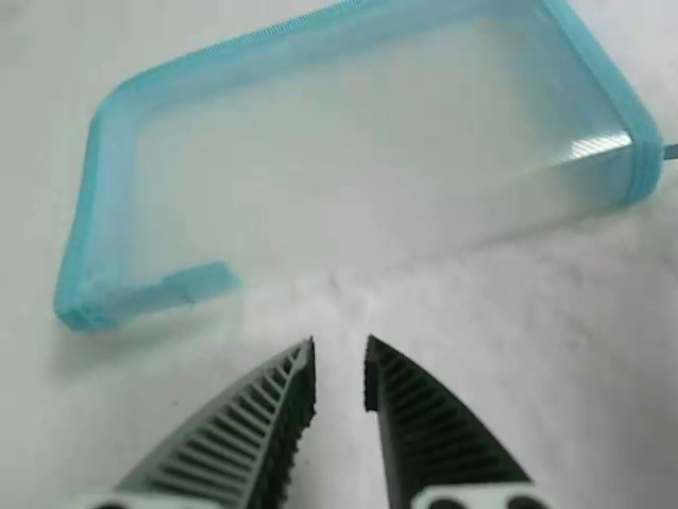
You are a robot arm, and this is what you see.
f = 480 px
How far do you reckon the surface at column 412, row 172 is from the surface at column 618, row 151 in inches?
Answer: approximately 2.8 inches
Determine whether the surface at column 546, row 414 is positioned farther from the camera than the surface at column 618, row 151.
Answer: no
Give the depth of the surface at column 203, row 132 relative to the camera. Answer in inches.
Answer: approximately 8.4 inches
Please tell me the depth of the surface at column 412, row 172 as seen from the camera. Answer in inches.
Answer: approximately 7.2 inches
